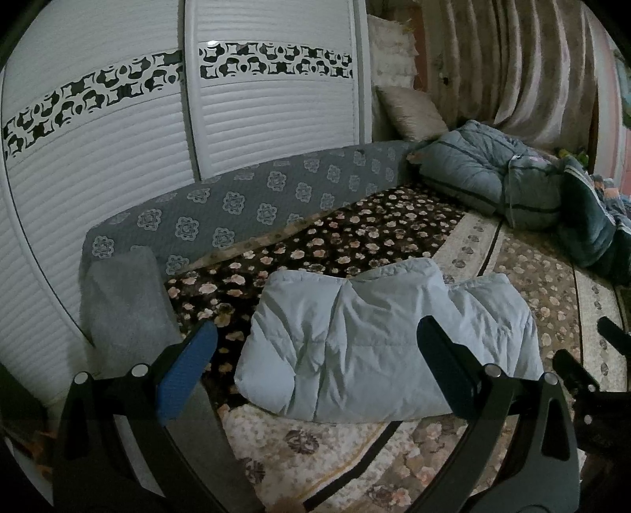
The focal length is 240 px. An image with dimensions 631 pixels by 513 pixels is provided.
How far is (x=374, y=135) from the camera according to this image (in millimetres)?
1623

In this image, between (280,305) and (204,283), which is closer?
(280,305)

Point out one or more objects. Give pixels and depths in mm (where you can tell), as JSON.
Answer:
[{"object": "folded blue-grey quilt", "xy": [489, 174], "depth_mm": 954}, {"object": "beige pillow", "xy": [410, 111], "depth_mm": 1473}, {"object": "pale blue puffer jacket", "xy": [379, 339], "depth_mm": 323}, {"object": "curtain", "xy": [513, 67]}, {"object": "flowered bed cover", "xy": [339, 237], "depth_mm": 872}, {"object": "white wardrobe doors", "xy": [118, 158], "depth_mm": 654}]

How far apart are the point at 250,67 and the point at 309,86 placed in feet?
1.144

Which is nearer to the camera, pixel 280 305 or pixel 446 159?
pixel 280 305

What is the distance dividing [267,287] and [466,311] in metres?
0.367

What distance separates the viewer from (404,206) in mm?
1061

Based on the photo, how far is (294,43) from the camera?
0.868 metres

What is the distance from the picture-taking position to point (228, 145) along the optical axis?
3.053 ft

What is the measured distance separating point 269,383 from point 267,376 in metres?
0.012

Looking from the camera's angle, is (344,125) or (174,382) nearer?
(174,382)

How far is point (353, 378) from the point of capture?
0.298 metres

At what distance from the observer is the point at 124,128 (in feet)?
2.028

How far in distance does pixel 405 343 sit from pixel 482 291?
245mm

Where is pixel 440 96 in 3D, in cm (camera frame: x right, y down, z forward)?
(110.3, -136.8, 161.5)

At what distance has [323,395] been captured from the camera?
0.985 feet

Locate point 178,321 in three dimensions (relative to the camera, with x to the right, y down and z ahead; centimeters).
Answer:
(-32.8, 16.5, 50.4)

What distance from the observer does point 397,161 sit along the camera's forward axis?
1270 mm
